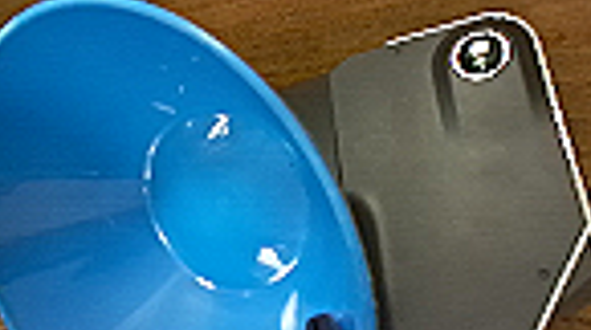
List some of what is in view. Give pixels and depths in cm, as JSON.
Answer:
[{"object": "blue bowl", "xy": [165, 185], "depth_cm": 18.4}]

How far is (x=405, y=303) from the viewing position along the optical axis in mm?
397

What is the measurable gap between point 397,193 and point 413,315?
132 mm

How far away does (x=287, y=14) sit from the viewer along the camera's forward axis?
72.7cm

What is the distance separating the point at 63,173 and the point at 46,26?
68 millimetres

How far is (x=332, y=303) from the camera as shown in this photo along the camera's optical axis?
12.8cm

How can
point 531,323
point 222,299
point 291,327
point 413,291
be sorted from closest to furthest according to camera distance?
point 291,327 < point 222,299 < point 531,323 < point 413,291

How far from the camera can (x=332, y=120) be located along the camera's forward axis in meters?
0.52

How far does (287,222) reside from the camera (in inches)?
6.20

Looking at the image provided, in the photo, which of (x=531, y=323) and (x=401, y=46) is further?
(x=401, y=46)

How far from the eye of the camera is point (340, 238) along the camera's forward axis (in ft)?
0.36

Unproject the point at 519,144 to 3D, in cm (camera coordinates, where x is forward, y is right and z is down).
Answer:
(38.3, 22.6, -2.0)

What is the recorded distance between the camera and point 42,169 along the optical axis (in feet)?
0.56

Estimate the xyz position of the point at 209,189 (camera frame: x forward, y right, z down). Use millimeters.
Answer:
(173, -41, 12)

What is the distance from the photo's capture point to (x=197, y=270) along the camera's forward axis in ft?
0.60

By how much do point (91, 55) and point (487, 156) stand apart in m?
0.38

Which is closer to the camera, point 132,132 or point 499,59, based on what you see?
point 132,132

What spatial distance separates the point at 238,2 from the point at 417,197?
1.931 feet
